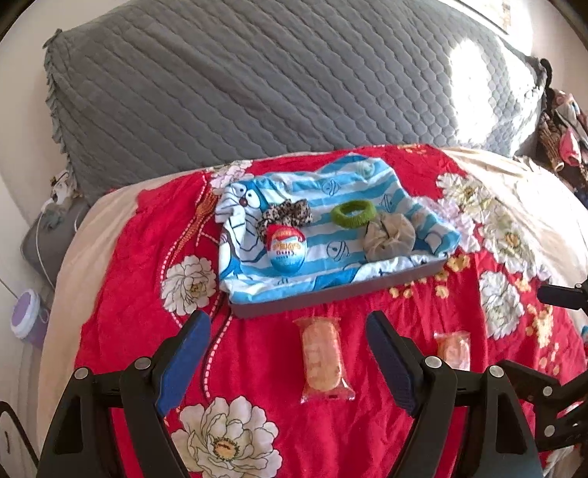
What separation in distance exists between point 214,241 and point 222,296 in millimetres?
97

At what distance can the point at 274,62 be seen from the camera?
1.571 feet

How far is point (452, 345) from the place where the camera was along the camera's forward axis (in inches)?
8.47

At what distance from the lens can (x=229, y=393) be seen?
0.22 meters

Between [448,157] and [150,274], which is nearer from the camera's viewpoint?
[150,274]

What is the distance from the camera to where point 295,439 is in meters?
0.19

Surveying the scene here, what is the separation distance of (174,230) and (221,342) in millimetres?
233

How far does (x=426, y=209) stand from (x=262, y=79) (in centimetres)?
48.5

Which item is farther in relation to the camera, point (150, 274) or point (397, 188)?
point (397, 188)

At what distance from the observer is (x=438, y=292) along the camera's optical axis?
0.29m

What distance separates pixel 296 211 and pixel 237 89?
0.38 metres

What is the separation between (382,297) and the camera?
0.30 metres

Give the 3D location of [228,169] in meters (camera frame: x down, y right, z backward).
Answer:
(-0.159, -0.148, -0.513)

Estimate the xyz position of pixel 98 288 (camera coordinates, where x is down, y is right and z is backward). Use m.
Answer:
(0.084, -0.344, -0.310)

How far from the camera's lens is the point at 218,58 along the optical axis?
44.1cm

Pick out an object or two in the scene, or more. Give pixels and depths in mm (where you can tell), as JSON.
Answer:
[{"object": "toy egg", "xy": [286, 250], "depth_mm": 310}, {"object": "red floral bedspread", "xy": [255, 429], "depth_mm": 195}, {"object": "green hair band", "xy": [353, 214]}, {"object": "leopard scrunchie", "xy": [286, 212], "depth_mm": 394}, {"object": "grey tray", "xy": [333, 298], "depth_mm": 297}, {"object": "beige scrunchie", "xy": [389, 235], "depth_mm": 322}]

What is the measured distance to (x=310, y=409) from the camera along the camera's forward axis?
0.21 meters

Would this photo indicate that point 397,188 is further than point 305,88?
No
